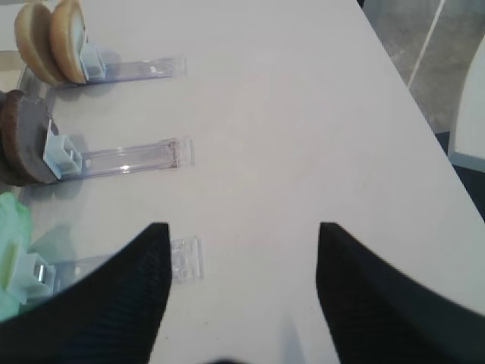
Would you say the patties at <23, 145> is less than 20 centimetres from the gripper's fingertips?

No.

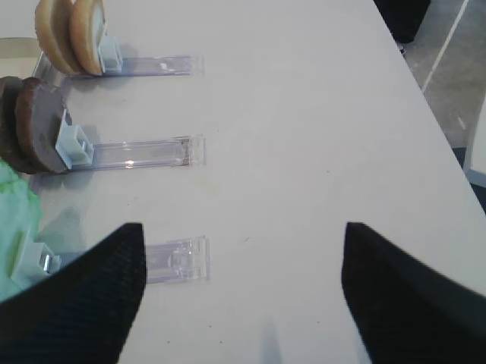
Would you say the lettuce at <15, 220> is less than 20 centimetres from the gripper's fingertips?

No.

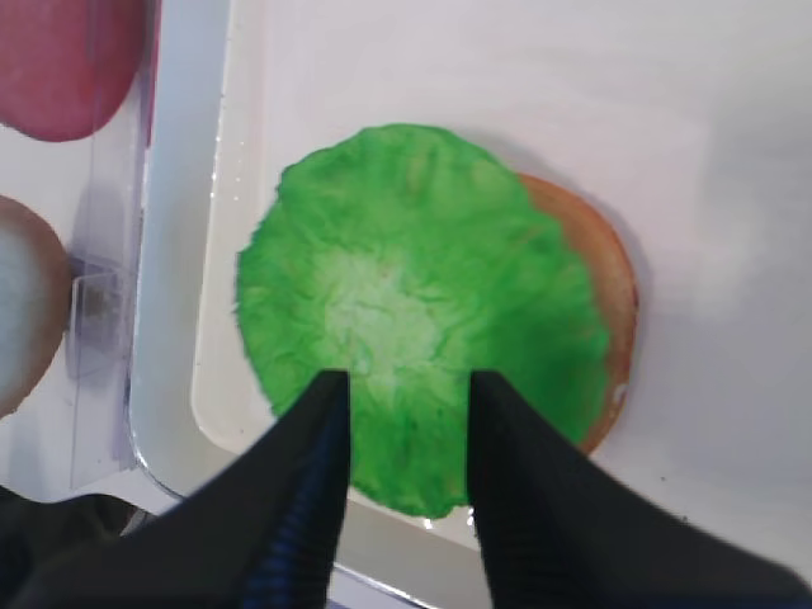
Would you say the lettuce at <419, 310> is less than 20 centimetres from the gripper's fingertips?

Yes.

